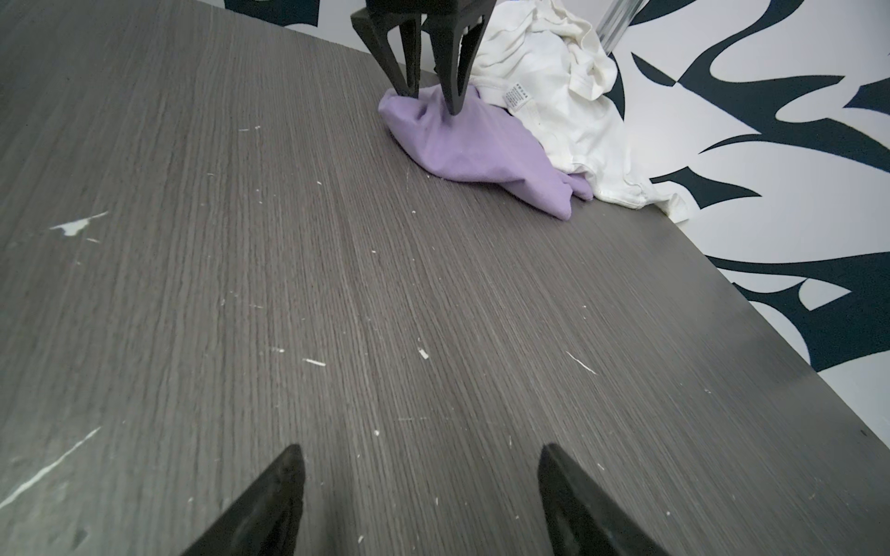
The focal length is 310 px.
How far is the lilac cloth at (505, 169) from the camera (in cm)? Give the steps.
Real size ≈ 19.2 cm
Edge pixels: (407, 97), (569, 216)
Size in the image = √((569 - 407)² + (216 - 97)²) = 201 px
Depth = focal length × real size / size in the image = 310 × 19.2 / 201 = 29.6 cm
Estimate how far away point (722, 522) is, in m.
0.180
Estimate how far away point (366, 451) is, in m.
0.136
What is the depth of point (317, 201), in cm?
21.6
